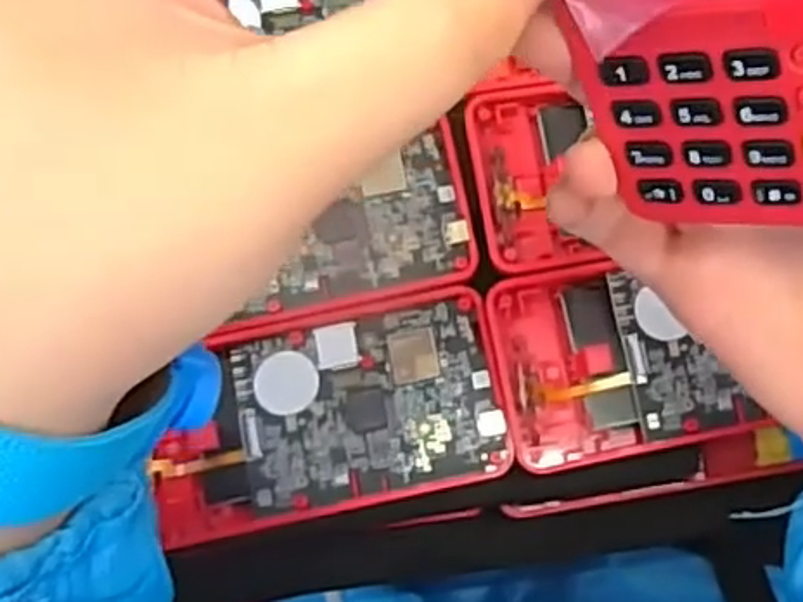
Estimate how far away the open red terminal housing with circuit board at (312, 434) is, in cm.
30.1
